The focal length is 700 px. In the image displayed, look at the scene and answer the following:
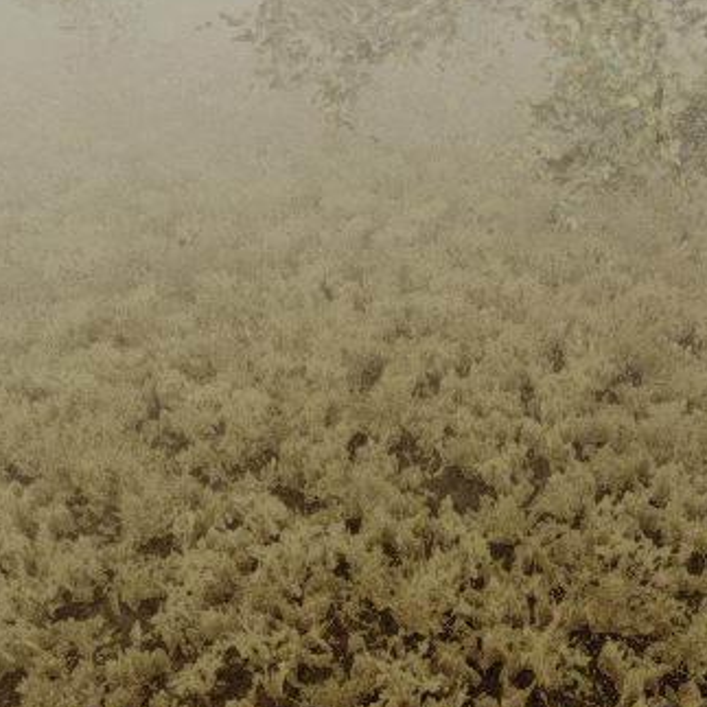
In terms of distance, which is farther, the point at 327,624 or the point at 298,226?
the point at 298,226

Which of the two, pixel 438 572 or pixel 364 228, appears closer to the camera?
pixel 438 572

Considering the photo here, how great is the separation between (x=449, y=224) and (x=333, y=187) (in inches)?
82.5

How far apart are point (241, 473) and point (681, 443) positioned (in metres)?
4.37

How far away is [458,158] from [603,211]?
2.99m

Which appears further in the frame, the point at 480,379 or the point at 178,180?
the point at 178,180

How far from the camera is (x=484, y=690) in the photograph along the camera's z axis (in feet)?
17.5

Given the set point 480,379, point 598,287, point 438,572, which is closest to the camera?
point 438,572

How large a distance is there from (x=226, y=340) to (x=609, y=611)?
5.25 meters

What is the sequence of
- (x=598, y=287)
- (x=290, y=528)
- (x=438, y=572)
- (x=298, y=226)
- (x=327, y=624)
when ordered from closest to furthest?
(x=438, y=572)
(x=327, y=624)
(x=290, y=528)
(x=598, y=287)
(x=298, y=226)

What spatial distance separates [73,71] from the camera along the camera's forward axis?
1754 centimetres

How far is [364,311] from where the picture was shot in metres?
9.32

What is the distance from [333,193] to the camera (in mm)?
10827

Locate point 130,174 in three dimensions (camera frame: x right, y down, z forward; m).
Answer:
(-3.54, -2.93, 11.81)

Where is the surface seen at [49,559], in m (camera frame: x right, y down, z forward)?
(-2.48, 1.70, 6.32)

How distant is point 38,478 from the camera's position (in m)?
6.95

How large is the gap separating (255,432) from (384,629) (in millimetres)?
2268

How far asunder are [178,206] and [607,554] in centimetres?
811

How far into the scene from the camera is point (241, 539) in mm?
6300

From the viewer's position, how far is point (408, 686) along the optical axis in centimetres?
504

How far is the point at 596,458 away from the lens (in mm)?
6536

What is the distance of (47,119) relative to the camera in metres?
14.2

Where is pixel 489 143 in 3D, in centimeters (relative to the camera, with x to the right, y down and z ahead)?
(256, -392, 1266)
